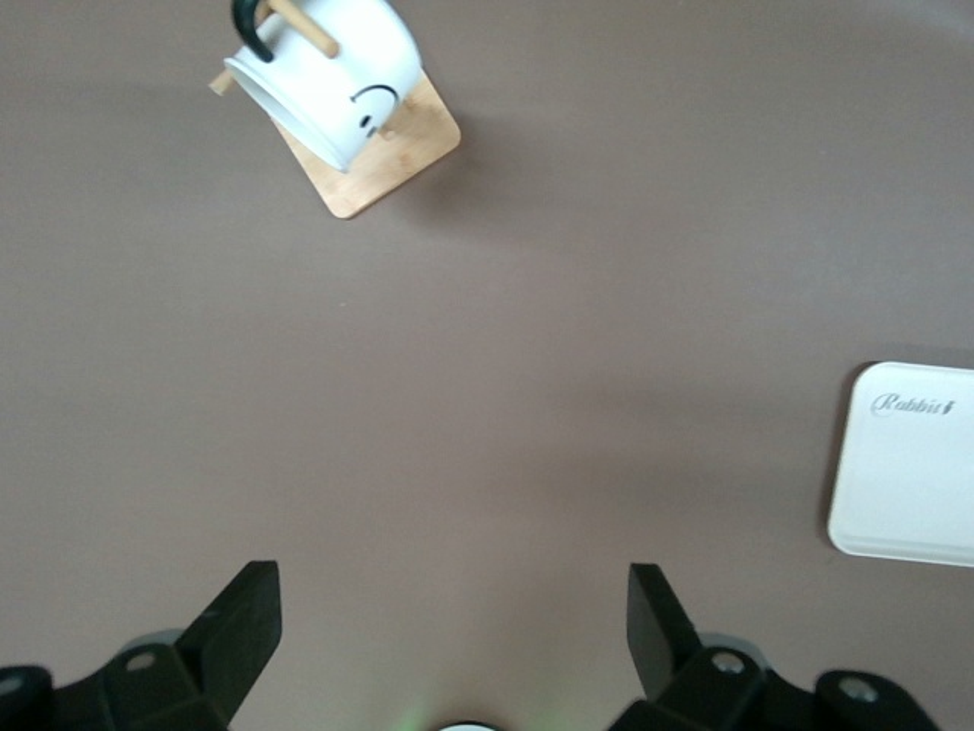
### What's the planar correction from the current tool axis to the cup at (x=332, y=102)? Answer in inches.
3.4 inches to the left, 8.1 inches up

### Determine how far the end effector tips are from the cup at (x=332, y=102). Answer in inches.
11.9 inches

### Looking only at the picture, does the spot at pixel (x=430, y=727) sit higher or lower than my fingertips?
lower

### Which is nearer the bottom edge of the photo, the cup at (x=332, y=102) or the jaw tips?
the jaw tips

